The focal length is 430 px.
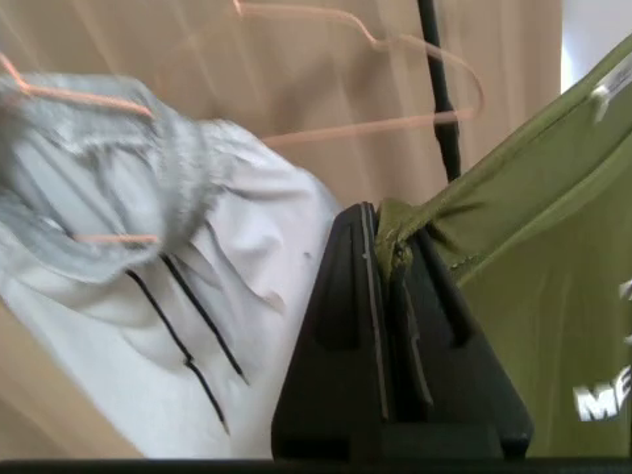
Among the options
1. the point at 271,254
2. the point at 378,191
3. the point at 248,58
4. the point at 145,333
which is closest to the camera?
the point at 271,254

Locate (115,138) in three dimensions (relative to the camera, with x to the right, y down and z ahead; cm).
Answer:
(-17.7, -8.6, 38.8)

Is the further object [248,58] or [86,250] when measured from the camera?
[248,58]

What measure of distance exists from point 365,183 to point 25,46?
58.3cm

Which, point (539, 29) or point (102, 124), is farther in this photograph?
point (539, 29)

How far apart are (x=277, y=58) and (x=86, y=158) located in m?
0.40

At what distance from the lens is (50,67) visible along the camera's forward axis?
1.903 feet

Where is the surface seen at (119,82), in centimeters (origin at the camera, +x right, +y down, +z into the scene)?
(-16.1, -12.7, 36.1)

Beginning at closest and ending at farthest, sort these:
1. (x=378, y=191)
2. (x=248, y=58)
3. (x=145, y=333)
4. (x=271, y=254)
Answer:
1. (x=271, y=254)
2. (x=145, y=333)
3. (x=248, y=58)
4. (x=378, y=191)

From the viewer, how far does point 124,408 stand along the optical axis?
53.9 cm

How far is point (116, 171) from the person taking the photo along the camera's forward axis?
15.42 inches

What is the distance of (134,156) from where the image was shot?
1.262 feet

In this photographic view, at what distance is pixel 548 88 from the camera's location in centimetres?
106.9

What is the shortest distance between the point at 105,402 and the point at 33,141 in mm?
322

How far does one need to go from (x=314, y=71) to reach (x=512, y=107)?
558 millimetres

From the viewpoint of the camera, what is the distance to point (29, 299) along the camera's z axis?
0.50 m

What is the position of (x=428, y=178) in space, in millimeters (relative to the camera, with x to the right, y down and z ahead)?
(256, -133, 964)

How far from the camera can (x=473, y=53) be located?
90.8cm

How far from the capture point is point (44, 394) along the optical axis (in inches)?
28.39

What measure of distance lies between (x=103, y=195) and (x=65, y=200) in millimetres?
42

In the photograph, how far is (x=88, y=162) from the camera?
0.41 metres

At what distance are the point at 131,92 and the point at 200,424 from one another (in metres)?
0.38

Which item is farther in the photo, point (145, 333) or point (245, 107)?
point (245, 107)
